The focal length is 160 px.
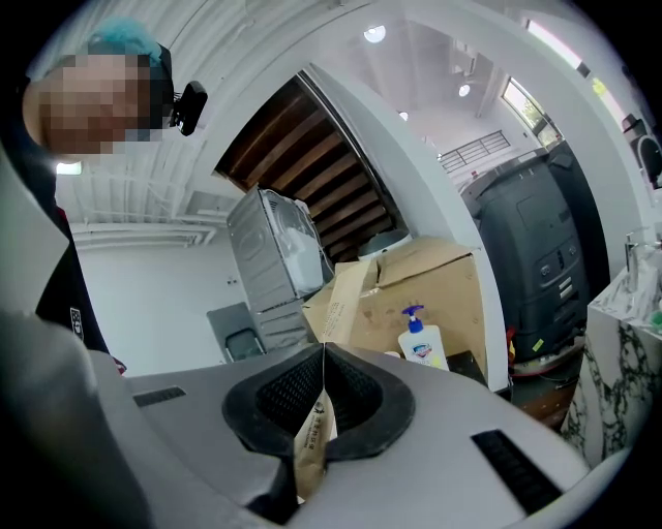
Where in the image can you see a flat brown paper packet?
(310, 444)

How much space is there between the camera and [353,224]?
223.4 cm

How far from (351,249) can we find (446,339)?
2201 millimetres

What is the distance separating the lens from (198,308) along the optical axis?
1.745 metres

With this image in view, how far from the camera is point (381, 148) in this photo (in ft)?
2.903

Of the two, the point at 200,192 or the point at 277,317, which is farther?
the point at 200,192

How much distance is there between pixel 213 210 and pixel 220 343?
1781mm

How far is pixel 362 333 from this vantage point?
1.395 ft

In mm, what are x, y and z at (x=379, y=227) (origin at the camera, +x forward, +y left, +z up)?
(2245, -730, 553)

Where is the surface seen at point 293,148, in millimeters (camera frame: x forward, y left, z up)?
(1346, 374, 1181)

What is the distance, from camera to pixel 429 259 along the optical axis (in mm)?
365

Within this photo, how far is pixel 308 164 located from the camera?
148.7 centimetres

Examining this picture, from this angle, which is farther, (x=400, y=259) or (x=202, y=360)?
(x=202, y=360)

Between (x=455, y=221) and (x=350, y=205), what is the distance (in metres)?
1.692

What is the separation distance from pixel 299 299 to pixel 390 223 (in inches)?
72.63

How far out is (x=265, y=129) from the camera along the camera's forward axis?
1141mm

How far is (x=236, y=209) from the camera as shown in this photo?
1.074m

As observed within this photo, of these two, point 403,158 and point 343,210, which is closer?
point 403,158
